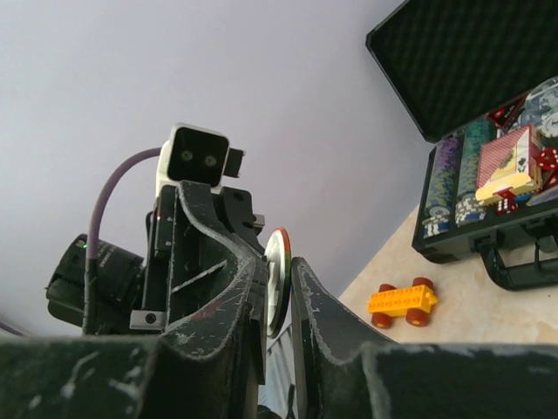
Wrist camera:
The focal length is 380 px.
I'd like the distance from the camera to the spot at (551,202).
0.379 m

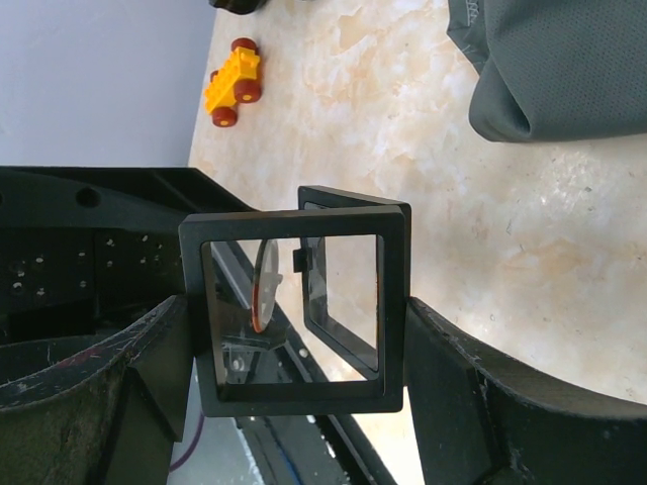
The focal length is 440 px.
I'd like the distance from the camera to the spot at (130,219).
0.172 m

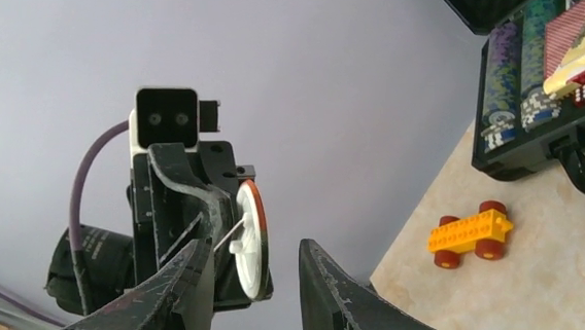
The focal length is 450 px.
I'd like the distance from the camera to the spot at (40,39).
0.596 m

